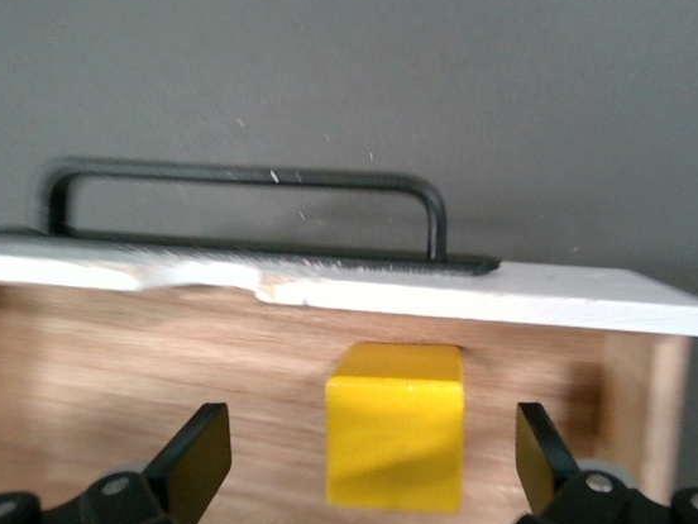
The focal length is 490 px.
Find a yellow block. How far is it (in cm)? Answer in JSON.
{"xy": [396, 403], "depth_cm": 16.5}
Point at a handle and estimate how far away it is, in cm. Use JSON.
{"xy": [67, 170], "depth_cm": 18.9}
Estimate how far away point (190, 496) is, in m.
0.125
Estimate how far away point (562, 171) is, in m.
0.313
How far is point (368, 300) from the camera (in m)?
0.145
